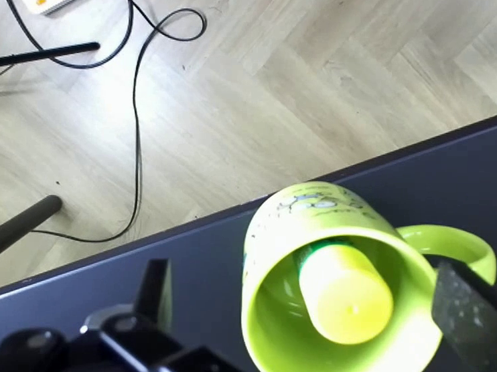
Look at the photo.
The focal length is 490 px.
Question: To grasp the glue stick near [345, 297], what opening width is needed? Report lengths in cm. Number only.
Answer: 3.0

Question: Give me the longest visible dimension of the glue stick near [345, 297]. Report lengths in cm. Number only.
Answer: 4.3

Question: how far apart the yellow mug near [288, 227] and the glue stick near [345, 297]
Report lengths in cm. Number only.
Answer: 5.1

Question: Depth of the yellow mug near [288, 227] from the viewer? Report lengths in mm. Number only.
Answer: 222

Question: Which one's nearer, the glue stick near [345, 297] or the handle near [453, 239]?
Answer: glue stick

